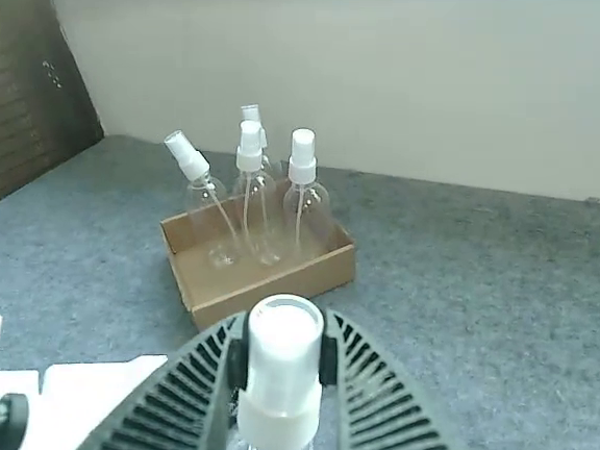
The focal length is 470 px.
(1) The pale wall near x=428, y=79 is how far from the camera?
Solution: 19.4 inches
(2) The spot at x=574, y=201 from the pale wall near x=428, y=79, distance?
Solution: 7.6 inches
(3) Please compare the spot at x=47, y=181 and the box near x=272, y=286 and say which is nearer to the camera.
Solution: The box near x=272, y=286
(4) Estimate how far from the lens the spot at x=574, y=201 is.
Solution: 18.7 inches
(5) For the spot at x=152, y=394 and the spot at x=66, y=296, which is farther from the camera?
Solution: The spot at x=66, y=296
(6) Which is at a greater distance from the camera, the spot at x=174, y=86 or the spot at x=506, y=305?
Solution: The spot at x=174, y=86
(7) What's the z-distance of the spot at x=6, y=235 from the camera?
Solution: 22.5 inches
